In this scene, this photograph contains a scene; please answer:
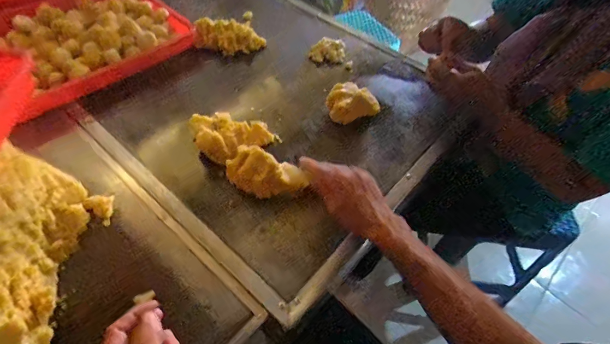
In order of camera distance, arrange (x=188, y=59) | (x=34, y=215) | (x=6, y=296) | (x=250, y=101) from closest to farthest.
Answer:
(x=6, y=296)
(x=34, y=215)
(x=188, y=59)
(x=250, y=101)

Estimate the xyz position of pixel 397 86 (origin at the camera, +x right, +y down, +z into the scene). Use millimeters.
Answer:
(189, -176, 698)

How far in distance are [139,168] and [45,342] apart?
0.254 metres

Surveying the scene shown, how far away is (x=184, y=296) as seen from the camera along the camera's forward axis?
0.439 m

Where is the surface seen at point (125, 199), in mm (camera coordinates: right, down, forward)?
(-269, 41, 512)

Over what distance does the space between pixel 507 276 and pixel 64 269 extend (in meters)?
1.246

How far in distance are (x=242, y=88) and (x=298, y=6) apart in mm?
298

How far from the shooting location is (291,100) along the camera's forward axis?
805 mm

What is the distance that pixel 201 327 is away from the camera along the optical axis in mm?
423

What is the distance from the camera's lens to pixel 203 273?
45.5 centimetres

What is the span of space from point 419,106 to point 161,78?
1.718 feet

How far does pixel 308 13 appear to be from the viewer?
0.886 meters

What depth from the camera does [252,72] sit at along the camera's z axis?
78.7cm

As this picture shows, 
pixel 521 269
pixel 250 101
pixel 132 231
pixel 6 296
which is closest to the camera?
pixel 6 296

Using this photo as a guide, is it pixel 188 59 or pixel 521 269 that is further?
pixel 521 269

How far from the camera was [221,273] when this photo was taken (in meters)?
0.455

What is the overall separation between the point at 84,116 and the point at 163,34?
0.234 meters

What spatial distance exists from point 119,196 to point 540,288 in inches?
55.04

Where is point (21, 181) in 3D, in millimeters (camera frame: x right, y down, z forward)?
(-343, 12, 412)

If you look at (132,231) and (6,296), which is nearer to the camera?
(6,296)

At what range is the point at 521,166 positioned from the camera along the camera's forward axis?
0.665m

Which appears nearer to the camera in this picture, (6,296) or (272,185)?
(6,296)

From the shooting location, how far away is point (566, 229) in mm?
859
